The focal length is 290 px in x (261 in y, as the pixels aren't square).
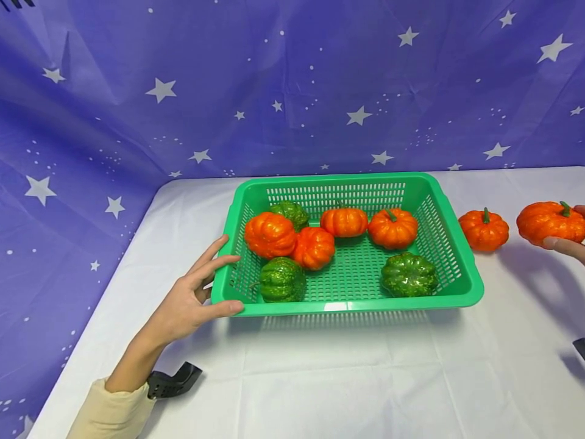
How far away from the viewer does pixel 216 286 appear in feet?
1.26

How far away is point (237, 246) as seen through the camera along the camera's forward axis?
1.462 feet

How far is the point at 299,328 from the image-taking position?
1.426 ft

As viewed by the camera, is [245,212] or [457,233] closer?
[457,233]

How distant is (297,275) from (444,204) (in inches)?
10.24

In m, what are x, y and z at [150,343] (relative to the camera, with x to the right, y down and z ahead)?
(-0.161, 0.157, 0.343)

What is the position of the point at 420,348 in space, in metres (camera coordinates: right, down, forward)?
(0.182, 0.205, 0.392)

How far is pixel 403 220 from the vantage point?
1.554ft

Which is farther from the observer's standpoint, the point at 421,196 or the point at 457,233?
the point at 421,196

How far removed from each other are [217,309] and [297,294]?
0.12m

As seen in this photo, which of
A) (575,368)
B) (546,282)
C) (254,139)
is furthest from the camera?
(254,139)

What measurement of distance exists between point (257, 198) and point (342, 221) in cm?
16.0

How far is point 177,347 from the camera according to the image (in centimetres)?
44.5

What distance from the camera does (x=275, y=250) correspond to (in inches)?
17.06

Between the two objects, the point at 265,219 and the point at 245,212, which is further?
the point at 245,212

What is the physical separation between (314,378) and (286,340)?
0.07 meters

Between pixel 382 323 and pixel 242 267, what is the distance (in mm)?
233

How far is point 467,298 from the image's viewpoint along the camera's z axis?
328 mm

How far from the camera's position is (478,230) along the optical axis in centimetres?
45.5

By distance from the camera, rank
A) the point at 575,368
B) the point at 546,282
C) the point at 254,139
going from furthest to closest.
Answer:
the point at 254,139 → the point at 546,282 → the point at 575,368

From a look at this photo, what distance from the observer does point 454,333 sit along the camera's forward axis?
15.72 inches

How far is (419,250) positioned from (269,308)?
282mm

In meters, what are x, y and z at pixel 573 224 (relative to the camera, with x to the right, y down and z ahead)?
(0.377, 0.007, 0.348)
